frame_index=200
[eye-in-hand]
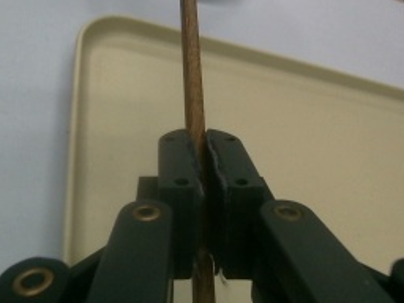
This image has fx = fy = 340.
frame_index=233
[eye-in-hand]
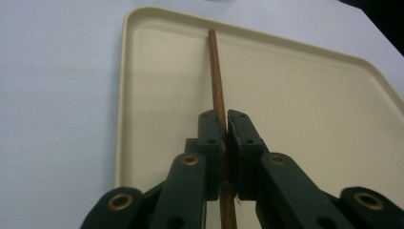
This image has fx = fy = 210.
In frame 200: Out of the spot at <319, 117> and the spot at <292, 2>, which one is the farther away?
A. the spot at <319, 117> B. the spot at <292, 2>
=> B.
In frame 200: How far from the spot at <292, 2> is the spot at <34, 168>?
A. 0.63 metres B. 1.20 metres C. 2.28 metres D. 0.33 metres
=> D.
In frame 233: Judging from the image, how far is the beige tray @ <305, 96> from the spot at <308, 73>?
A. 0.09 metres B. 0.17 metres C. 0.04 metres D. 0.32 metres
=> C.
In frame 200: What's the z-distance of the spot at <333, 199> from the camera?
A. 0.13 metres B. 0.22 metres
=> B.
